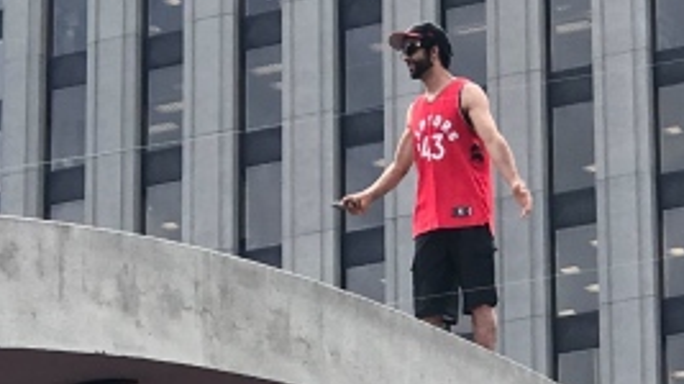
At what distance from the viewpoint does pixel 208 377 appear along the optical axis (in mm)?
17368

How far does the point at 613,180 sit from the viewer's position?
77161 mm

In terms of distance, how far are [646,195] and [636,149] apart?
0.98m

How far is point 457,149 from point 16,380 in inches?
195

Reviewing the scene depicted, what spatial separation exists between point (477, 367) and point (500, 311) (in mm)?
58176

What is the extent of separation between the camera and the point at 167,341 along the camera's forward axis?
17107 millimetres

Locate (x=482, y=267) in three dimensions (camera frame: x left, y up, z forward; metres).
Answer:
(-0.79, -0.43, 21.71)

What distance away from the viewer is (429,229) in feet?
71.6

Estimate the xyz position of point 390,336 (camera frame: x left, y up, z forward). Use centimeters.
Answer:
(-23, -69, 1829)

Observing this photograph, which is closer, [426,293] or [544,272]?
[426,293]

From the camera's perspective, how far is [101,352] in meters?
16.7

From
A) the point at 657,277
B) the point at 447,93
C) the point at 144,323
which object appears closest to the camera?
the point at 144,323

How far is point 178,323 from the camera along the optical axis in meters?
17.2

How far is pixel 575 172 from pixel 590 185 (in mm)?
544

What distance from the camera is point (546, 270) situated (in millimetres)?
76951

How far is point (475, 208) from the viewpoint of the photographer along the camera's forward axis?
851 inches

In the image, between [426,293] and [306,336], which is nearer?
[306,336]

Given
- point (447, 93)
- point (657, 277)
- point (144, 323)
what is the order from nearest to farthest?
point (144, 323) < point (447, 93) < point (657, 277)

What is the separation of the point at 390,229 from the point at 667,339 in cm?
675

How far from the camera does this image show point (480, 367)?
1879 centimetres

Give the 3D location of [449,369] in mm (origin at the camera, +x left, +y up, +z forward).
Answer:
(-519, -859, 18592)

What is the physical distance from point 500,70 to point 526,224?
3242 millimetres
